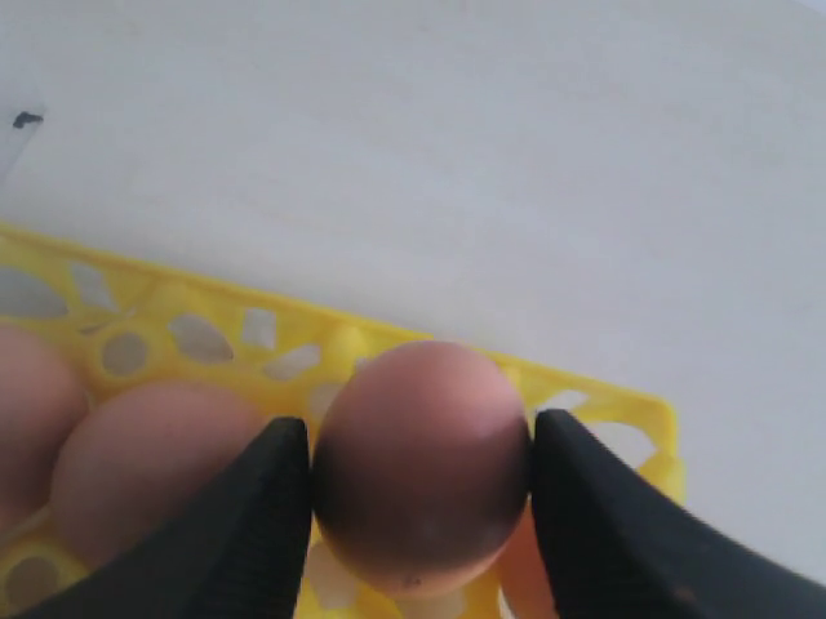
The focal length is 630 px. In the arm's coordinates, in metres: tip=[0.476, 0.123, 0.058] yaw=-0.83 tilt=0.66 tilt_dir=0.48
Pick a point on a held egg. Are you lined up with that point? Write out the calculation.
Held egg: at (420, 451)
Spot straight below the gripper: (419, 463)
Offset right in the picture: about -0.004 m
Offset up in the picture: about 0.002 m
Picture right, in the arm's axes = (cos(yaw), sin(yaw)) = (cos(-0.83), sin(-0.83)) = (0.675, -0.738)
Picture up, in the arm's axes = (-sin(yaw), cos(yaw)) = (0.738, 0.675)
Move = offset right * picture right + offset up * picture up = -0.004 * (0.675, -0.738) + 0.002 * (0.738, 0.675) = (-0.001, 0.004) m
Target = tip + move = (0.476, 0.123) + (-0.001, 0.004) = (0.475, 0.127) m
Length of the move = sqrt((-0.001)^2 + 0.004^2) = 0.004 m
Lined up (within 0.02 m)? 0.004 < 0.02, so yes
